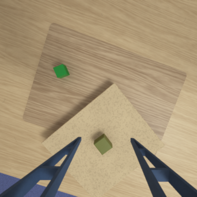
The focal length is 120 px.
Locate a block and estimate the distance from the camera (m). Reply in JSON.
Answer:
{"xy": [103, 144], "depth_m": 0.238}

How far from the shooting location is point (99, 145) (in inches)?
9.41

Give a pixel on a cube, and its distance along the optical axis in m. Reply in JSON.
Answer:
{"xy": [61, 71], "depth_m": 0.251}

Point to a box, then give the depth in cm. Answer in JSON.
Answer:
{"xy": [117, 130], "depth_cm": 25.4}

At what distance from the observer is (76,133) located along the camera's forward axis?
260 millimetres

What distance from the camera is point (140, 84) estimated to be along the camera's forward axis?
26.5cm

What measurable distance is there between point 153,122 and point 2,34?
39.1 cm

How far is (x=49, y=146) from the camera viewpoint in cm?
26.6

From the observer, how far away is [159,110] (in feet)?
0.878

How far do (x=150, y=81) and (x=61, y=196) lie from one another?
4.730 ft

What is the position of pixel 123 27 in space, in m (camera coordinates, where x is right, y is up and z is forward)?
(0.057, 0.159, 0.259)

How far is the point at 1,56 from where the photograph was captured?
280 mm

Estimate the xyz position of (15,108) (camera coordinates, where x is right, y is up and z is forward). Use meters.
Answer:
(-0.186, -0.022, 0.289)

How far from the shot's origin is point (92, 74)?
27.0 centimetres

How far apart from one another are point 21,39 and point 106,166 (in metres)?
0.335

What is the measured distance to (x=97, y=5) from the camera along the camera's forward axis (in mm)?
258
